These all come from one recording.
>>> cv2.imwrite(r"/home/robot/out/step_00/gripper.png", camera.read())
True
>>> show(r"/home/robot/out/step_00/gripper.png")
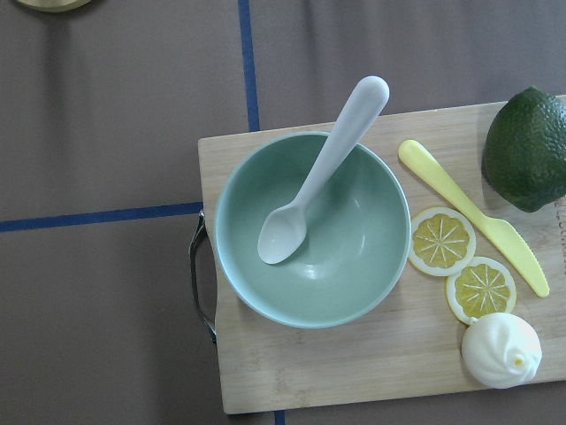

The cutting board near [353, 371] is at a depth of 34.4 cm.
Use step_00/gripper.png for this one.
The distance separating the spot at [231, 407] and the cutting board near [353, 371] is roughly 10.8 cm.
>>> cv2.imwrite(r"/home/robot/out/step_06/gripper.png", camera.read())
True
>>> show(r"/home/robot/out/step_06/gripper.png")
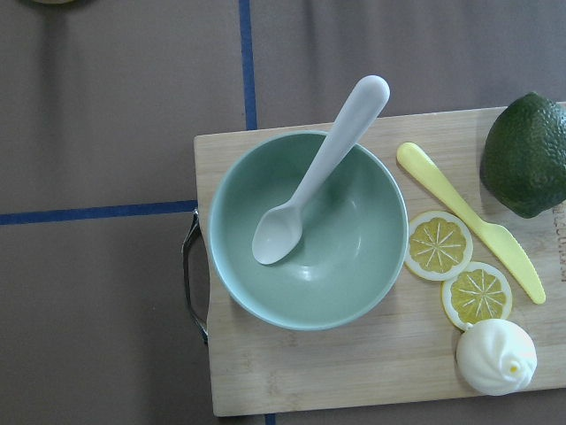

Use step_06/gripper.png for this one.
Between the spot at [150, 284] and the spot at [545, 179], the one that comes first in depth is the spot at [545, 179].
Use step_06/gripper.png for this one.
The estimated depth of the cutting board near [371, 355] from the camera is 34.0 cm.
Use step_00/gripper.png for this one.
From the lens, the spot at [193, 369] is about 36.3 cm away.
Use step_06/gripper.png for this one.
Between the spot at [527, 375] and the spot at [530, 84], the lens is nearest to the spot at [527, 375].
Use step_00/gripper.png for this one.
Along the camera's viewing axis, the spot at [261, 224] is 32.7 cm out.
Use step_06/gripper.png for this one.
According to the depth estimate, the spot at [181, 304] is 36.1 cm from the camera.
